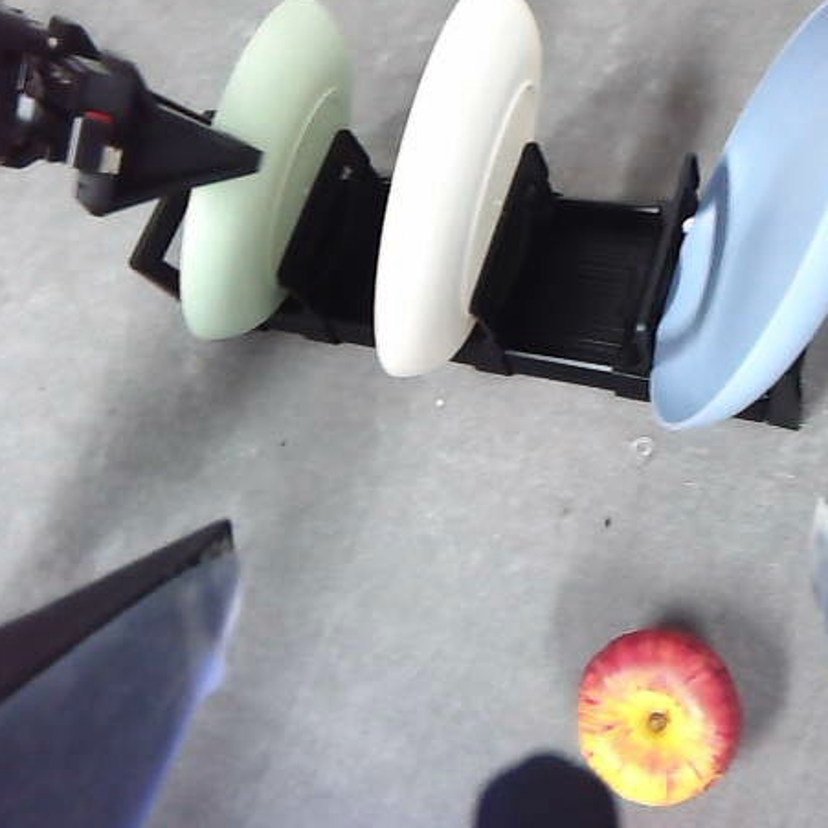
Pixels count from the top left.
Input: Work out where to send the fingers, relative to themselves, to reach the apple @ x=656, y=698. In centimetres, please. No need to be exact. Count right and down and forward as positive.
Output: (5, 17, 16)
Input: What distance along the pointing axis separates the jaws from the black mount @ x=575, y=281? In centimetres, please. No need to be exact.
Output: 36
Input: which way to nudge the arm for the black mount @ x=575, y=281, left or right
Output: right
